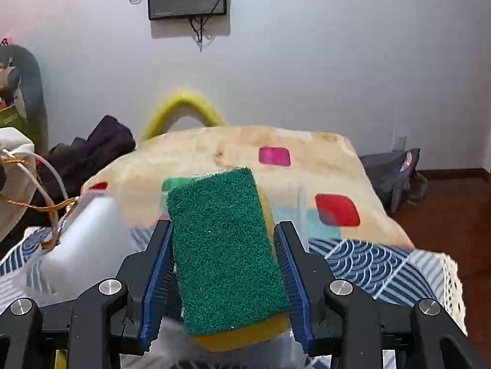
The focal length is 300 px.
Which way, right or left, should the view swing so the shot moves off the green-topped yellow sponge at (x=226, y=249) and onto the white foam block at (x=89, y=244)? left
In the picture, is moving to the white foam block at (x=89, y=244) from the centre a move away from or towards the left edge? towards
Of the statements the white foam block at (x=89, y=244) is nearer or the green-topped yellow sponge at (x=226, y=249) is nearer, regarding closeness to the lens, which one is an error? the white foam block is nearer
